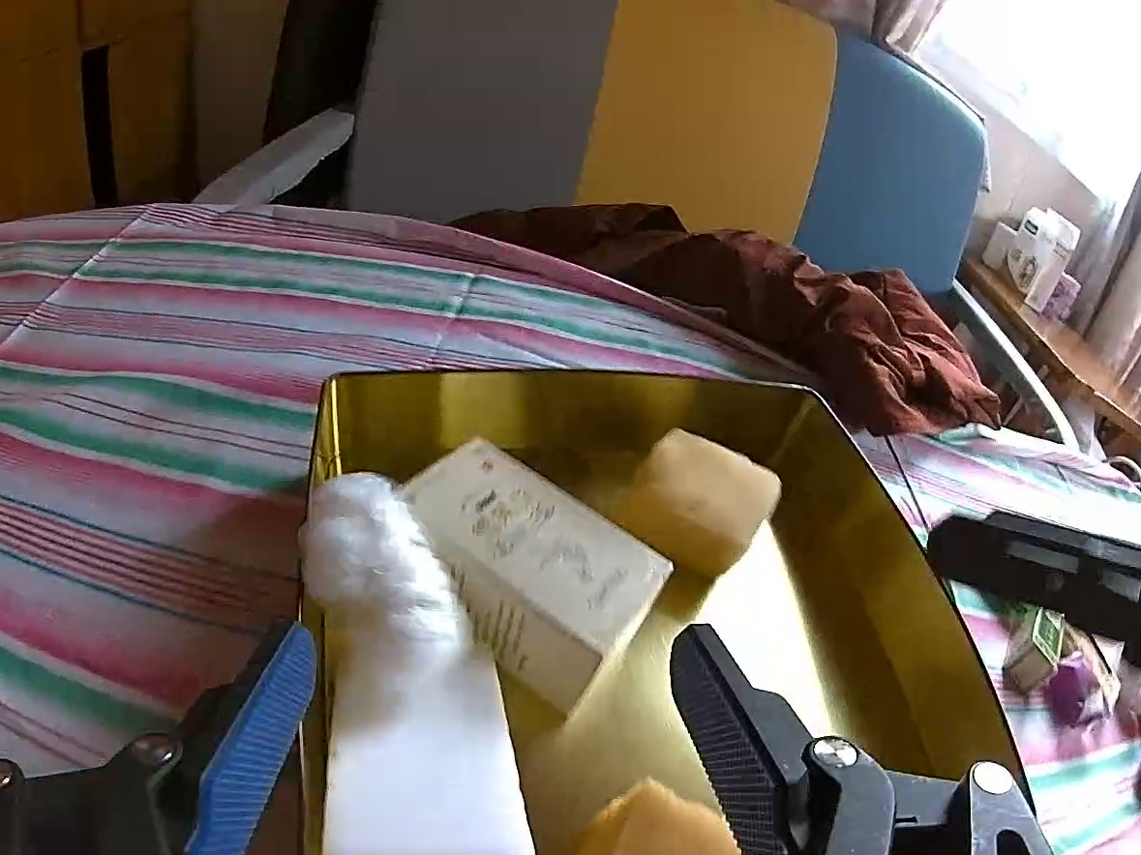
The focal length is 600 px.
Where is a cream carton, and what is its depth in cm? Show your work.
Pixel: (543, 556)
Opposite edges: (401, 490), (626, 644)
Size in pixels = √((626 - 401)² + (644 - 490)²) = 273 px
Physical size ≈ 9.8 cm
Distance = focal length · physical size / size in pixels = 600 · 9.8 / 273 = 21.5 cm
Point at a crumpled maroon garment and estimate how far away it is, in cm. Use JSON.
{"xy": [813, 305], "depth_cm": 38.8}
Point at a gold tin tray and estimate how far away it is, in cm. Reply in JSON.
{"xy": [572, 386], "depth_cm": 29.4}
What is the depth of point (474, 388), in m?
0.284
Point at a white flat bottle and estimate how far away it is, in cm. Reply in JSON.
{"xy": [420, 771], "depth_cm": 16.0}
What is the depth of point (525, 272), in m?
0.462
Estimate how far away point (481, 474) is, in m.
0.231
